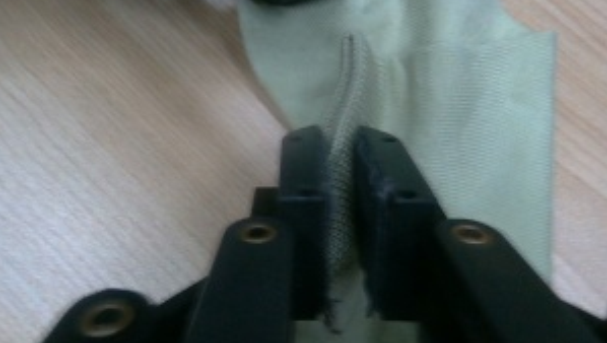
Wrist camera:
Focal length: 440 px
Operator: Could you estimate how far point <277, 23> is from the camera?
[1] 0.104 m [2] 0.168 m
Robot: [1] 0.104 m
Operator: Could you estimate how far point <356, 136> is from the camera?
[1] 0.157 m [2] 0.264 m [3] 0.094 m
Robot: [3] 0.094 m
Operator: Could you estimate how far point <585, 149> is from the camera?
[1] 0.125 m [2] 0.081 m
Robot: [1] 0.125 m
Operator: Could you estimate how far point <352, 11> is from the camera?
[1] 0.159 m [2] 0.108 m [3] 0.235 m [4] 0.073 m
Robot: [2] 0.108 m
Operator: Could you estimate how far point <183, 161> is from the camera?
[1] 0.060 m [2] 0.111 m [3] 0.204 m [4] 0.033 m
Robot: [2] 0.111 m
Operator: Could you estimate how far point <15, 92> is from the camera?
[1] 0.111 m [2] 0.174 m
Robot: [1] 0.111 m
